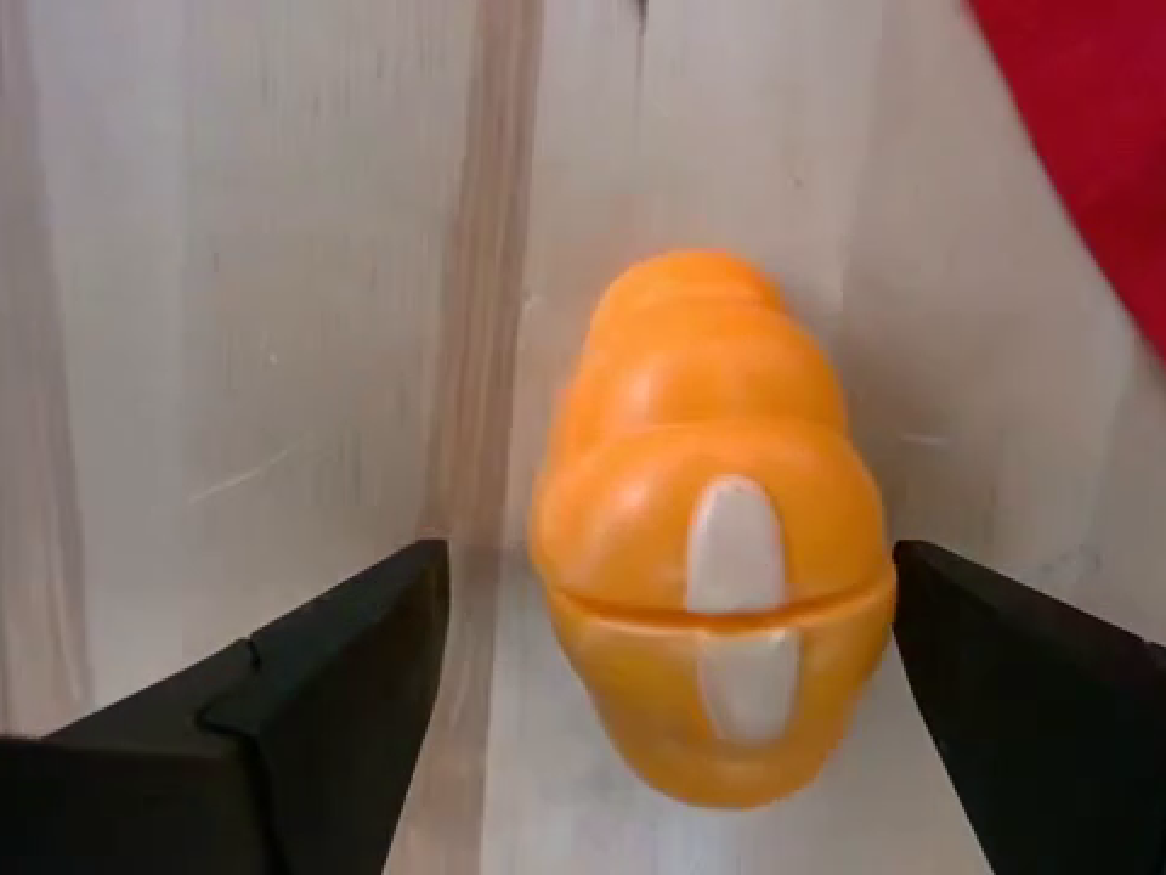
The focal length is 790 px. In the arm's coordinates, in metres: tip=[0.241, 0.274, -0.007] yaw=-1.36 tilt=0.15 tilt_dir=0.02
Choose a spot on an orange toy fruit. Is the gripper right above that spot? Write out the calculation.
Orange toy fruit: at (710, 550)
Spot straight below the gripper: (687, 582)
Offset right in the image ≈ -0.002 m
Offset up in the image ≈ 0.015 m
Image right, in the arm's axes = (cos(yaw), sin(yaw)) = (cos(-1.36), sin(-1.36)) = (0.209, -0.978)
Image up, in the arm's axes = (-sin(yaw), cos(yaw)) = (0.978, 0.209)
Move = offset right · image right + offset up · image up = -0.002 · (0.209, -0.978) + 0.015 · (0.978, 0.209) = (0.014, 0.005) m
Target = tip + move = (0.241, 0.274) + (0.014, 0.005) = (0.255, 0.279) m
Distance to move = √(0.014² + 0.005²) = 0.015 m
Lined up (within 0.02 m)? 0.015 < 0.02, so yes
